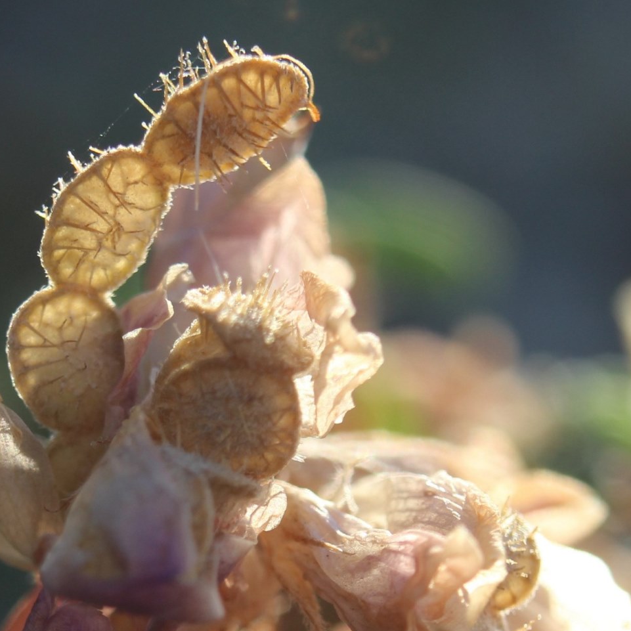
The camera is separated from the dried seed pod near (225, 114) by 0.058 m.
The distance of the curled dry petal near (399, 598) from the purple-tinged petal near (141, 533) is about 0.010 m.
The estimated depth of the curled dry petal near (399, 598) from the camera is 0.057 m.
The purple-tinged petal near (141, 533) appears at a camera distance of 0.051 m.
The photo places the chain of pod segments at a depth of 0.060 m.
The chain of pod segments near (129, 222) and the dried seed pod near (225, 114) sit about 0.005 m from each other.
